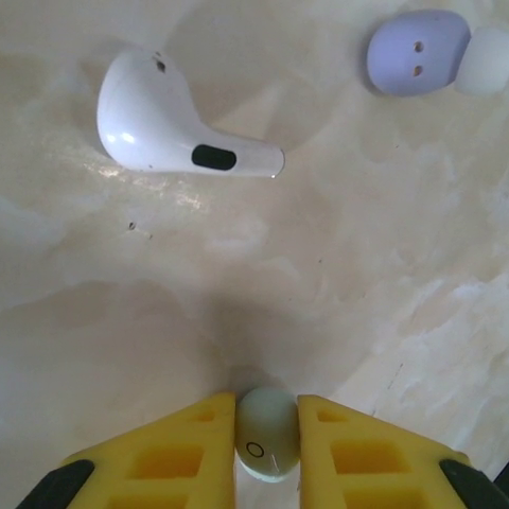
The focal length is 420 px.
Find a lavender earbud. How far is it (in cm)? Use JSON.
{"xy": [421, 51], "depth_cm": 7.5}
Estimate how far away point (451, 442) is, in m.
0.170
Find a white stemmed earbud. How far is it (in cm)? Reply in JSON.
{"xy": [172, 121], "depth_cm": 5.5}
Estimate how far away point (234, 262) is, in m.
0.083
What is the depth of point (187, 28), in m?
0.064
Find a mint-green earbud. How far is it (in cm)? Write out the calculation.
Position in the image: (269, 451)
Opposite edges: (267, 387), (267, 481)
Apparent span = 481 − 387 = 94 px
Physical span ≈ 2.0 cm
Distance = focal length × physical span ÷ apparent span = 420 × 2.0 ÷ 94 = 8.9 cm
